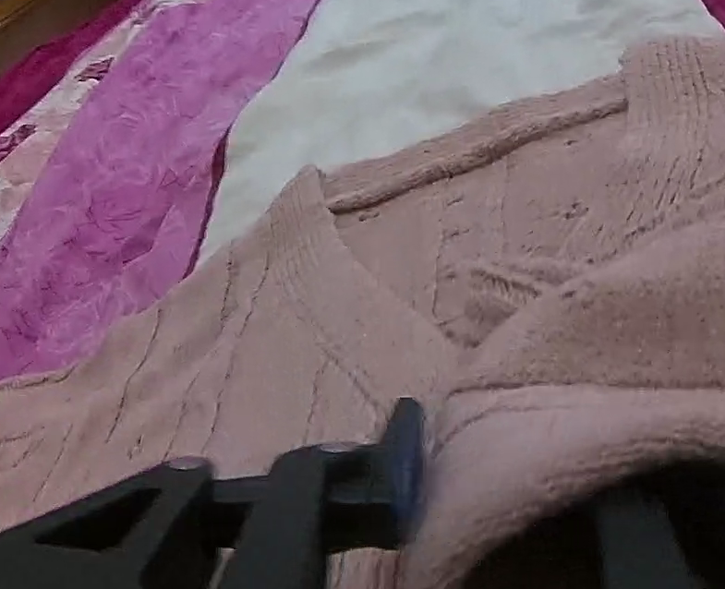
Question: Which one is farther, camera-wise: the spot at pixel 82,197 or the spot at pixel 655,210?
Answer: the spot at pixel 82,197

Question: Determine whether the spot at pixel 317,200 is positioned farther from the camera than the spot at pixel 174,6. (Y/N)
Answer: N

Question: How far does the spot at pixel 231,131 lie from the point of view of this shot?
Answer: 410 mm

Question: Which object, the spot at pixel 428,245 or the spot at pixel 42,234, has more distance to the camera?
Answer: the spot at pixel 42,234

